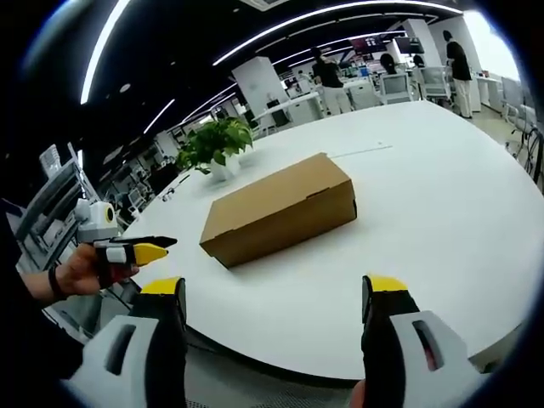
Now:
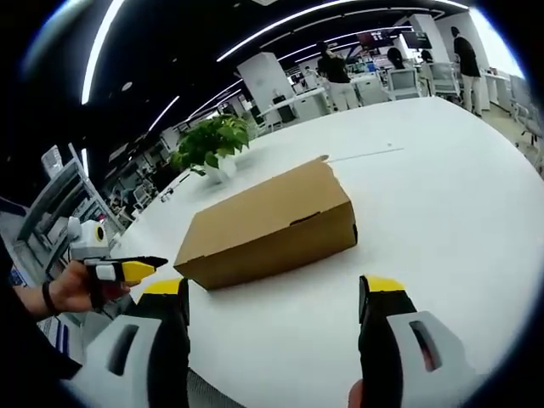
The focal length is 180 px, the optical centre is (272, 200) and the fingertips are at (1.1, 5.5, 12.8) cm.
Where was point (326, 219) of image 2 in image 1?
[332, 194]
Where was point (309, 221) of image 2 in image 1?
[321, 195]
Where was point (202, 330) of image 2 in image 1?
[224, 302]
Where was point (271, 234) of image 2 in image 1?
[290, 206]
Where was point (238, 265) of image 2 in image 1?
[259, 238]
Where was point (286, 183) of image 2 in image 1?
[292, 172]
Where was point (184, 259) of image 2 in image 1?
[211, 235]
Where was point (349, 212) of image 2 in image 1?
[350, 189]
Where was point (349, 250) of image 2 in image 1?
[350, 223]
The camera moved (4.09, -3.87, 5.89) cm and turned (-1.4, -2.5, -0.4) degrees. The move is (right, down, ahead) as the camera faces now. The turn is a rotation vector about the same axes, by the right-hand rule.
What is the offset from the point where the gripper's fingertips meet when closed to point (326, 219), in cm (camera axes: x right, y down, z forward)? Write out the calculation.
In image 1: (332, 194)
Lens distortion: small
Without the rotation = (332, 194) rotated by (1.4, 2.5, 0.4) degrees = (341, 190)
Disparity in y = 190 - 219 = -29 px
Pixels from centre = 190 - 200 = -10 px
Depth = (focal length · move down - pixels from centre · move ahead) / disparity = (180 · (-3.87) - (-10) · 5.89) / (-29) = (-696.6 - (-58.9)) / (-29) = -637.7 / (-29) = 22.0 cm
Right of the camera ≈ 6.8 cm
Down from the camera ≈ 2.3 cm
Offset = (right, down, depth) - fingertips = (6.8, 2.3, 22.0) - (1.1, 5.5, 12.8) = (5.7, -3.2, 9.2) cm
Would the fingertips close on that exact spot? no
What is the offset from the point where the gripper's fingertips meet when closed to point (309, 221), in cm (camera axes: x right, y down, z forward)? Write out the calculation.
In image 1: (321, 195)
Lens distortion: small
Without the rotation = (321, 195) rotated by (1.4, 2.5, 0.4) degrees = (330, 191)
Disparity in y = 191 - 221 = -30 px
Pixels from centre = 191 - 200 = -9 px
Depth = (focal length · move down - pixels from centre · move ahead) / disparity = (180 · (-3.87) - (-9) · 5.89) / (-30) = (-696.6 - (-53.01)) / (-30) = -643.59 / (-30) = 21.5 cm
Right of the camera = (x - centre x) · depth / focal length = (309 - 272) · 21.5 / 180 = 4.4 cm
Down from the camera = (y - centre y) · depth / focal length = (221 - 200) · 21.5 / 180 = 2.5 cm
Offset = (right, down, depth) - fingertips = (4.4, 2.5, 21.5) - (1.1, 5.5, 12.8) = (3.3, -3.0, 8.7) cm
Would the fingertips close on that exact spot? no
